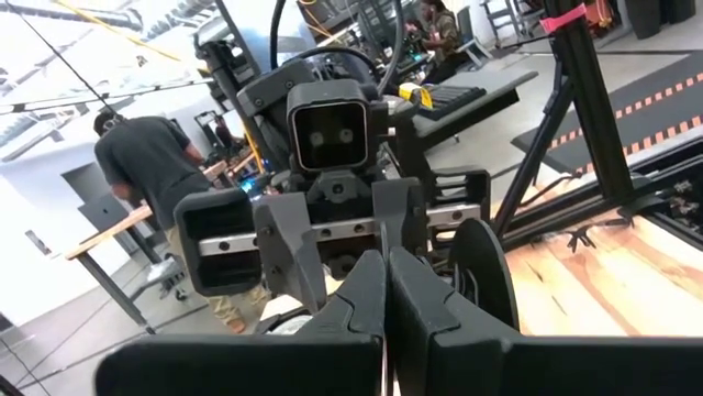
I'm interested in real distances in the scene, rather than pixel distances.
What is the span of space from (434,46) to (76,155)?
478.6 cm

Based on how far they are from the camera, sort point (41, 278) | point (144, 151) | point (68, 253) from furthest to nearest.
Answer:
1. point (41, 278)
2. point (68, 253)
3. point (144, 151)

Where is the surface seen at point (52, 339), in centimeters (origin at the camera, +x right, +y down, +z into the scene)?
(-347.2, 158.3, 404.2)

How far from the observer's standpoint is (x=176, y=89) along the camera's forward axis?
4704 millimetres

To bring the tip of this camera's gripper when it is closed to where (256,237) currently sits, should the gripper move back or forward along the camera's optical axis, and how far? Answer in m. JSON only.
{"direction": "forward", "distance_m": 0.082}

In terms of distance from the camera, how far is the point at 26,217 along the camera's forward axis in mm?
4389

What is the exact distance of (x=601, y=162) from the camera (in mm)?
559

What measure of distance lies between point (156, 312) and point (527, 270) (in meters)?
3.598

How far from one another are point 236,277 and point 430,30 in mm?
4172

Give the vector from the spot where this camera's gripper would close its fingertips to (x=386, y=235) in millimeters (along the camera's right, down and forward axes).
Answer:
(6, -2, 71)

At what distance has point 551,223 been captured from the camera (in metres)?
0.600

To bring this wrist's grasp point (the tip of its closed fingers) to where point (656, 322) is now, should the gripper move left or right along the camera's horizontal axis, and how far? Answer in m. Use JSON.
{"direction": "right", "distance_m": 0.329}

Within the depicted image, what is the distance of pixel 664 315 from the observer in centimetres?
39.9

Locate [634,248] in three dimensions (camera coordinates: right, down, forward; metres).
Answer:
(0.397, 0.066, 0.498)

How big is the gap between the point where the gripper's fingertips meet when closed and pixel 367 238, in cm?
10.8

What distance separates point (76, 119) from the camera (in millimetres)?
4595

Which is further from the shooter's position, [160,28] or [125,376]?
[160,28]

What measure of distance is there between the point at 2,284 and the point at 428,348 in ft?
20.126

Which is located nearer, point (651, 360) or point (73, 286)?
point (651, 360)

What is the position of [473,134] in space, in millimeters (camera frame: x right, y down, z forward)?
(1184, -659, 3521)

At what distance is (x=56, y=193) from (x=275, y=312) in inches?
206.99

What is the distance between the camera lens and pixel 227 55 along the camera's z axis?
3.138 feet

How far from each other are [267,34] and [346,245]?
0.902 m

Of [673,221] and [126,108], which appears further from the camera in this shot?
[126,108]

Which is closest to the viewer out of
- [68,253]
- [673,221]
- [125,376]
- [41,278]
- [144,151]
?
[125,376]

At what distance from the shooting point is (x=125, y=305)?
9.287ft

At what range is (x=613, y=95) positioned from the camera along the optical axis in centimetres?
271.4
